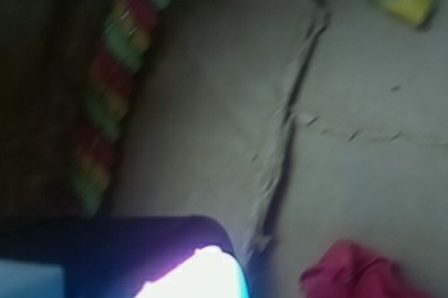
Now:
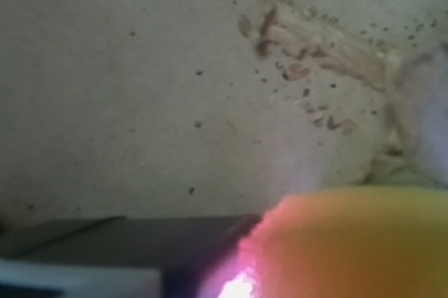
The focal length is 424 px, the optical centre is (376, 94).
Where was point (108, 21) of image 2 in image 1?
[429, 185]
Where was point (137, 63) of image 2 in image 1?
[445, 198]
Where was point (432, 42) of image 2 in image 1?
out of view
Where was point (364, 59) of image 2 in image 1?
out of view
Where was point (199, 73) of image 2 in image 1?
out of view
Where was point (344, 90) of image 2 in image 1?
out of view
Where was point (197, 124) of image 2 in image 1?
out of view
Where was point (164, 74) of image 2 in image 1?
out of view
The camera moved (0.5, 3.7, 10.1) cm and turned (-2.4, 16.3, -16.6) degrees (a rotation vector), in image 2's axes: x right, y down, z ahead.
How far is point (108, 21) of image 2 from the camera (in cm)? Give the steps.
In image 1: (429, 185)
Lens distortion: too large to triangulate
Depth by eye: about 6.2 cm
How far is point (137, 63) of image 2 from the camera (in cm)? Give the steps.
In image 1: (445, 198)
Lens distortion: too large to triangulate
Depth by eye: about 6.2 cm
